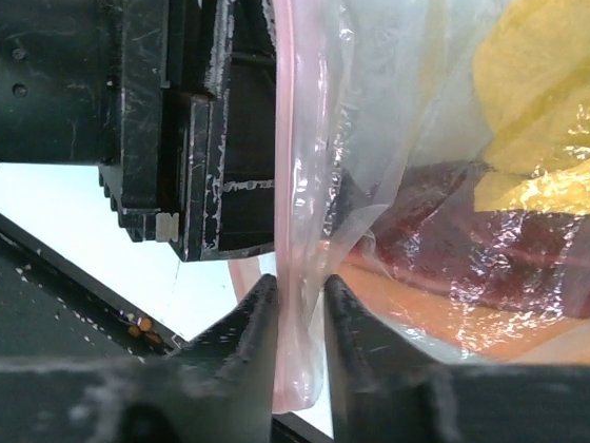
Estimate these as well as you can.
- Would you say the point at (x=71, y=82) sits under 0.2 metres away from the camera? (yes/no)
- Yes.
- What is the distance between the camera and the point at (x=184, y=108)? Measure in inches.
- 5.2 inches.
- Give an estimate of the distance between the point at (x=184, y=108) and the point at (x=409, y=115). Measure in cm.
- 13.6 centimetres.
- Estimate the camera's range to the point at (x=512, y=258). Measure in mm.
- 205 millimetres.
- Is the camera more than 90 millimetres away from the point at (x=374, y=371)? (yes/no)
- No.
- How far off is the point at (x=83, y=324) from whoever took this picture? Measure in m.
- 0.244 metres.
